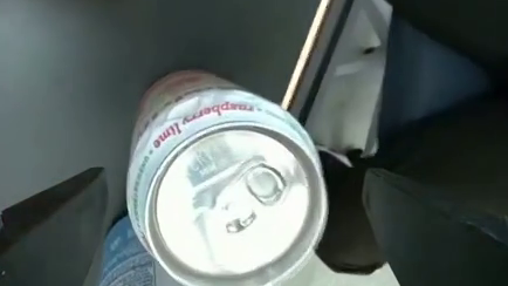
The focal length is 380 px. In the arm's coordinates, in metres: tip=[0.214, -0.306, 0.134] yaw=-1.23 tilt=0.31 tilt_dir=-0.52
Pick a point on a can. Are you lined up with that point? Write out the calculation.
Can: pixel (226, 191)
Spot straight below the gripper: (235, 185)
Gap right in the picture ≈ -0.006 m
Gap up in the picture ≈ 0.002 m
Picture right, in the arm's axes = (cos(yaw), sin(yaw)) = (cos(-1.23), sin(-1.23)) = (0.334, -0.942)
Picture up, in the arm's axes = (-sin(yaw), cos(yaw)) = (0.942, 0.334)
Move = gap right × picture right + gap up × picture up = -0.006 × (0.334, -0.942) + 0.002 × (0.942, 0.334) = (0.000, 0.006) m
New position = tip + move = (0.214, -0.306) + (0.000, 0.006) = (0.214, -0.300) m
Distance to move = √(0.000² + 0.006²) = 0.006 m
Lined up (within 0.02 m)? 0.006 < 0.02, so yes
